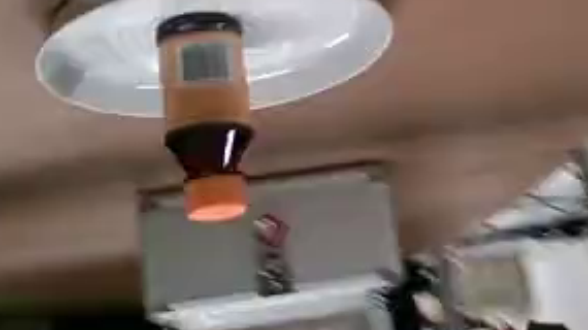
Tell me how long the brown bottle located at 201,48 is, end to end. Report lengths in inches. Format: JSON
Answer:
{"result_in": 4.1}
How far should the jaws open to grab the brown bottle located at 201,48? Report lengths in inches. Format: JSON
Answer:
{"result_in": 1.6}
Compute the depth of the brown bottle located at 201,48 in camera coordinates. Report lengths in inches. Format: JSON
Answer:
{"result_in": 15.6}
